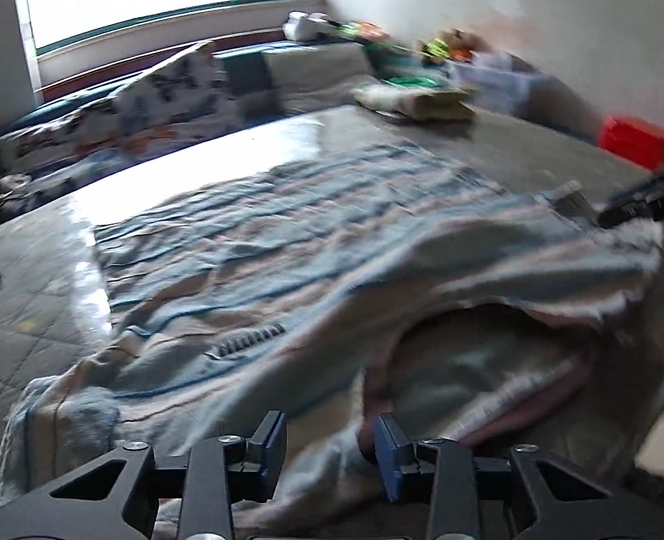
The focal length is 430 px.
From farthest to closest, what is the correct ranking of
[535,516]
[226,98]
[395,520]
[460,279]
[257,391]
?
[226,98] > [460,279] > [257,391] > [395,520] > [535,516]

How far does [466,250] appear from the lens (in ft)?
1.046

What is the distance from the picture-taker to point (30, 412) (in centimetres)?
19.1

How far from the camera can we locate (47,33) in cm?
196.7

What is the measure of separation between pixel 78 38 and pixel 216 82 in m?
1.215

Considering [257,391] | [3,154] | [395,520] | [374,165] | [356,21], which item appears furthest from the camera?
[356,21]

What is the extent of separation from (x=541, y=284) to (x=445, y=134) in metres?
0.415

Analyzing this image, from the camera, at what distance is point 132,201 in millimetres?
505

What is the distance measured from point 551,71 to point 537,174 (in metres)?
1.712

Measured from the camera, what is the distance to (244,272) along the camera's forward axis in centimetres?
34.3

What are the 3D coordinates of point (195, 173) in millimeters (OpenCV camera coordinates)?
(-184, -134, 557)

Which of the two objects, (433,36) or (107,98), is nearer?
(107,98)

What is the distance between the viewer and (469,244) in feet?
1.062

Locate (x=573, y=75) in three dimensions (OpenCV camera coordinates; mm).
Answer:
(1128, -955, 1656)

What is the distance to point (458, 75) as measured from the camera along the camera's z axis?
188.5cm

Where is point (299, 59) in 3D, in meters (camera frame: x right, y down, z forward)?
(-0.172, -1.132, 2.103)

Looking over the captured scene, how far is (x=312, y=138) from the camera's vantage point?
2.105 feet

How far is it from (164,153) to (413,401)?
1.808m

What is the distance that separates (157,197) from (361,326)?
0.358 m

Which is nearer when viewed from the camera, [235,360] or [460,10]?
[235,360]

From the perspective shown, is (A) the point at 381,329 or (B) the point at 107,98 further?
(B) the point at 107,98

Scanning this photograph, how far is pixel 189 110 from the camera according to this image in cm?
185.0

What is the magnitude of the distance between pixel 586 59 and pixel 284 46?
1565mm
